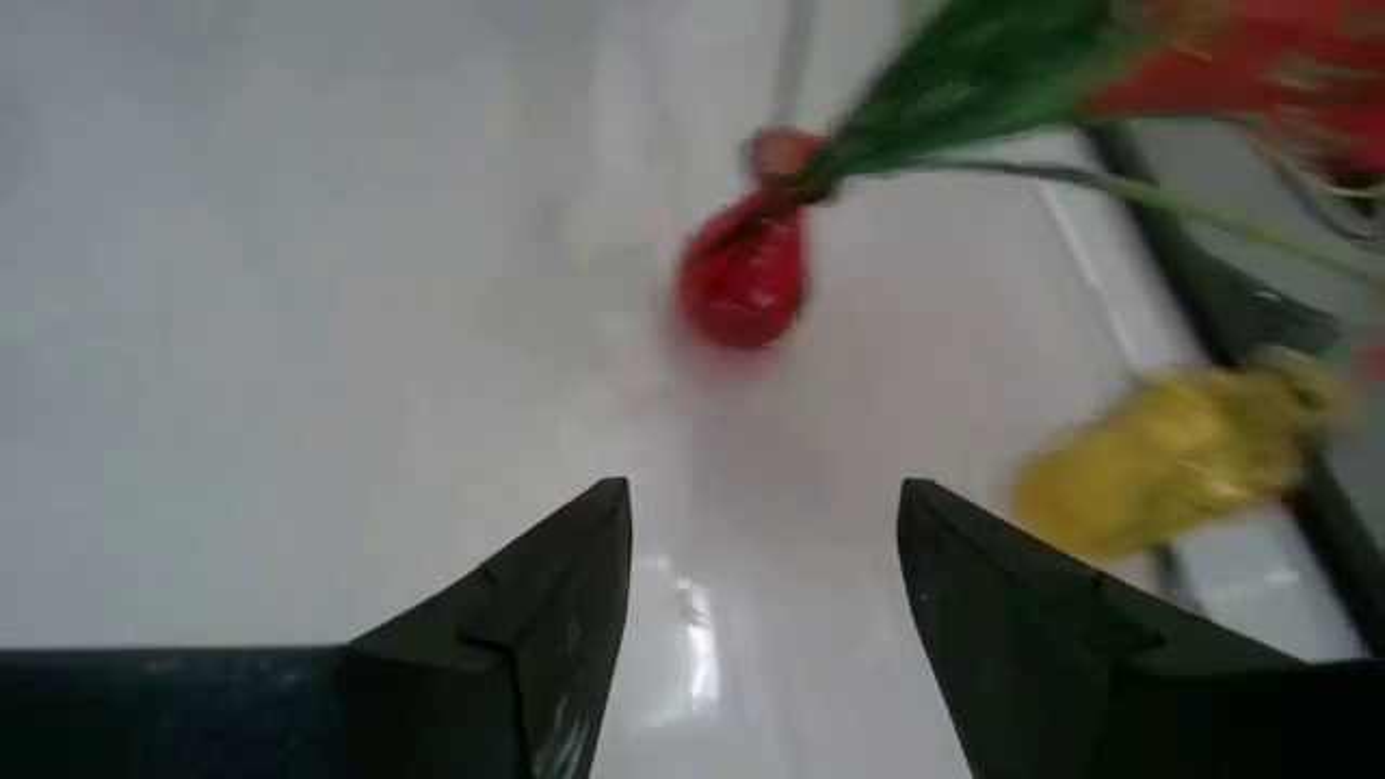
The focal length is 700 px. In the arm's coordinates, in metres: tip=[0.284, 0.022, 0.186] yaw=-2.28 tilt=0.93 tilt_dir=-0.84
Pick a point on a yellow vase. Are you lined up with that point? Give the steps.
Yellow vase: at (1171, 477)
Spot straight below the gripper: (640, 702)
Error right in the picture ~ 0.206 m
Error up in the picture ~ 0.081 m
Picture right, in the arm's axes = (cos(yaw), sin(yaw)) = (cos(-2.28), sin(-2.28)) = (-0.651, -0.759)
Picture up, in the arm's axes = (-sin(yaw), cos(yaw)) = (0.759, -0.651)
Move = error right * picture right + error up * picture up = 0.206 * (-0.651, -0.759) + 0.081 * (0.759, -0.651) = (-0.073, -0.209) m
Goal = tip + move = (0.284, 0.022) + (-0.073, -0.209) = (0.211, -0.187) m
Length of the move = sqrt((-0.073)**2 + (-0.209)**2) = 0.221 m
Lined up (within 0.02 m)? 0.221 >= 0.02, so no
